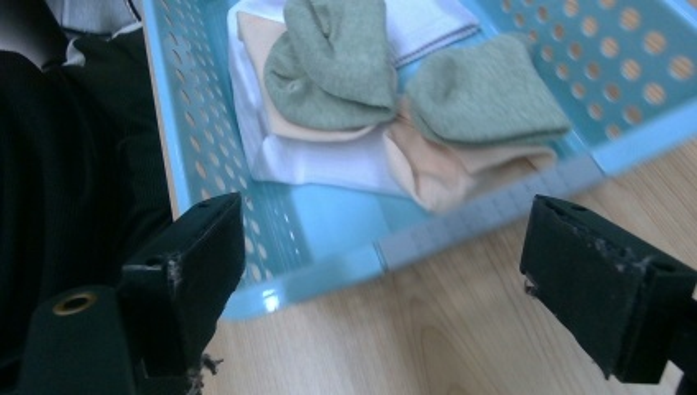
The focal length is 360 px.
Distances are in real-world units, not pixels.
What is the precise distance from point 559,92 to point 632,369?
187 millimetres

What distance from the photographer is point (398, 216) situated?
0.207 meters

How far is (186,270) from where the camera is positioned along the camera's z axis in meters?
0.067

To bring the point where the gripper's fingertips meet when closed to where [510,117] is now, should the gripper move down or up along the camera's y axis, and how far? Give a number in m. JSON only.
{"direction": "up", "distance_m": 0.046}

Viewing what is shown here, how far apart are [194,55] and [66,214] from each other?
140mm

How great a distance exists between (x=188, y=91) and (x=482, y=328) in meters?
0.194

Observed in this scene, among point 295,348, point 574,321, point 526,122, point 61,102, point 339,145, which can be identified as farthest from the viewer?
point 61,102

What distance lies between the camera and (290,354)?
7.51 inches

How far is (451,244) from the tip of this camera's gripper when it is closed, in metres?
0.028

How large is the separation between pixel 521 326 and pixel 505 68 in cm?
13.6

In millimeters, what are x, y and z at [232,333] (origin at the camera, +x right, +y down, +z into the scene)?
(-65, 76, 200)

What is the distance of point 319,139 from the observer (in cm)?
20.7

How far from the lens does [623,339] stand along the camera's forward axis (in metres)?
0.064

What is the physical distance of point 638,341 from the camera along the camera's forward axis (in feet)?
0.206

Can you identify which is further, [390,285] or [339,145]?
[339,145]

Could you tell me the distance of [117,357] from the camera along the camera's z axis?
0.049 meters

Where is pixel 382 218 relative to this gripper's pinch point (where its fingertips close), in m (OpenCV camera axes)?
(0.011, 0.006, 0.096)

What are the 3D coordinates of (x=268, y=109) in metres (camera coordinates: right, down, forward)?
(-0.047, -0.053, 0.214)

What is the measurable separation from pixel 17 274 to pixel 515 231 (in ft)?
0.975

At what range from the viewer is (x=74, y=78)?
0.326 metres

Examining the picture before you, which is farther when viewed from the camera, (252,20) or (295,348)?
(252,20)

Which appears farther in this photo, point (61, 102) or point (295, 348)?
point (61, 102)

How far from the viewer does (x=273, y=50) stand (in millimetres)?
216

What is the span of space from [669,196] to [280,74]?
22.3 cm

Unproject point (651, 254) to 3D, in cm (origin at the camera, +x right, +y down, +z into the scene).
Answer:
(5.4, 1.0, 6.3)

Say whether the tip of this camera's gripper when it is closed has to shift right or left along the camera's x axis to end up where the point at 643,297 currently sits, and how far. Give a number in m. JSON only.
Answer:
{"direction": "right", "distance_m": 0.042}

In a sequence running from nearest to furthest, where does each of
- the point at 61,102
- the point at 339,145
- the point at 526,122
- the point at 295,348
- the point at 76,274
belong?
the point at 526,122 < the point at 295,348 < the point at 339,145 < the point at 76,274 < the point at 61,102
